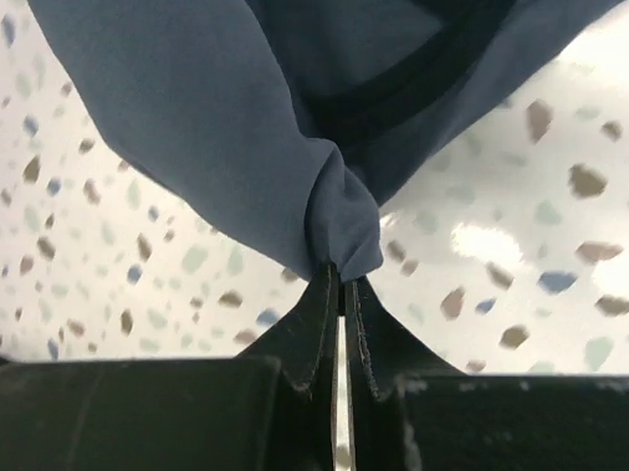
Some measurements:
The distance between the camera and pixel (47, 251) comes out to 43 cm.
Measured from the camera, pixel (280, 291) is 34 cm away.
The scene depth at pixel (162, 223) is 37 cm.
The z-distance from the camera to pixel (514, 259) is 27 cm.
The camera is separated from pixel (494, 233) by 27 cm.
The camera sees pixel (270, 200) at a depth of 17 cm.
